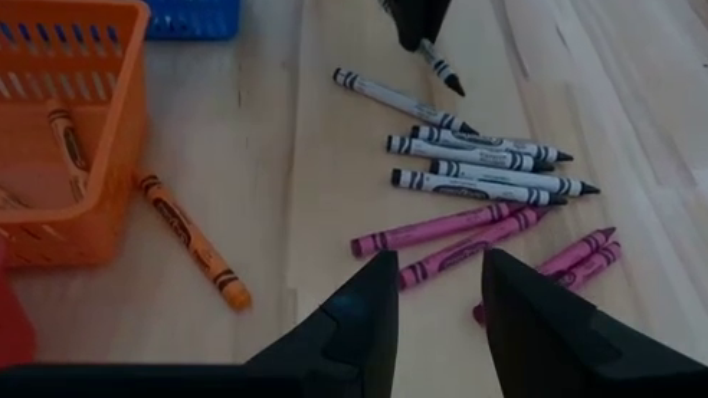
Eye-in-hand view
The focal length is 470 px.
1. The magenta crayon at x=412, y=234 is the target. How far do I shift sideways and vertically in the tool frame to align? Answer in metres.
Move 0.002 metres to the left and 0.040 metres down.
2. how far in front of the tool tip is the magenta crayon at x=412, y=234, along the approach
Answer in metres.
0.099 metres along the approach axis.
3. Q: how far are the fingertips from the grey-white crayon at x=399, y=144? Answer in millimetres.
144 millimetres away.
